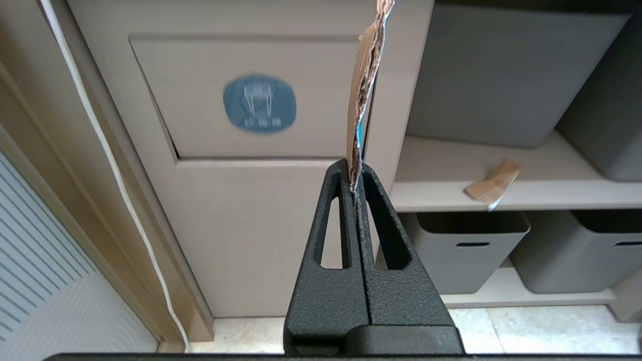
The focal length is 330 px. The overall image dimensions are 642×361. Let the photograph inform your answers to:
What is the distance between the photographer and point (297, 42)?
0.389 metres

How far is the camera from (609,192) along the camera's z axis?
2.179 feet

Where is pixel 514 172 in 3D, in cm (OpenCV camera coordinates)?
(38.6, -2.2, 64.8)

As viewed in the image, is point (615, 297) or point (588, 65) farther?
point (615, 297)

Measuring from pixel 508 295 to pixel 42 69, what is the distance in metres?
1.116

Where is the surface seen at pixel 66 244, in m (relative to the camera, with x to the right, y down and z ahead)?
(-0.366, 0.089, 0.470)

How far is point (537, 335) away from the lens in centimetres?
89.2

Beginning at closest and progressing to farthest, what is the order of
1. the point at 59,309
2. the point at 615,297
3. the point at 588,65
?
the point at 59,309 < the point at 588,65 < the point at 615,297

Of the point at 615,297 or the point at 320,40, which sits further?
the point at 615,297

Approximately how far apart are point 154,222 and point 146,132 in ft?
0.561

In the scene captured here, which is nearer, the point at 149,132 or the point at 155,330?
the point at 149,132

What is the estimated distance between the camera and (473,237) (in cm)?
72.0

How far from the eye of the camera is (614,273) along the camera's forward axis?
0.858m

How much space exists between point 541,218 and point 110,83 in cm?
97.8

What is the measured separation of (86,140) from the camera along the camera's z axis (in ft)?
1.378

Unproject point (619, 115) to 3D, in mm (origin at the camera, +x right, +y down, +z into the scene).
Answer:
(596, -134, 648)

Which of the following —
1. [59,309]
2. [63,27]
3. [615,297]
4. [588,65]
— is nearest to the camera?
[63,27]

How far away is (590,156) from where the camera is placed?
722 mm

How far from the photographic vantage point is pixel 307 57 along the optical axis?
0.404m

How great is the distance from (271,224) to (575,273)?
807 millimetres

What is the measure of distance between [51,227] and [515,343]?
1060mm

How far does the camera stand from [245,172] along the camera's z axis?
52.9 cm

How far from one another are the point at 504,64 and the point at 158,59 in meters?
0.597
